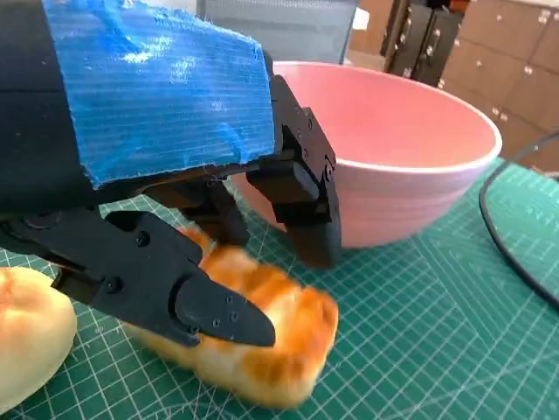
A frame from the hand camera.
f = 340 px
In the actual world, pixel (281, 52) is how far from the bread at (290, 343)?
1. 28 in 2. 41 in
2
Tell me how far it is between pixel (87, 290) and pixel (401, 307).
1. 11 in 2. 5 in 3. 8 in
3
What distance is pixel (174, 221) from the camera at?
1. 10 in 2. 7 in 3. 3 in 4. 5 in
1
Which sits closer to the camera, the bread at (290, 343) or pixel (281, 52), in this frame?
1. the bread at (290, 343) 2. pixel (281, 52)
1
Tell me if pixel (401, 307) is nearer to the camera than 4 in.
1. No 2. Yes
1
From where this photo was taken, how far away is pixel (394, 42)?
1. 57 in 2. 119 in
2
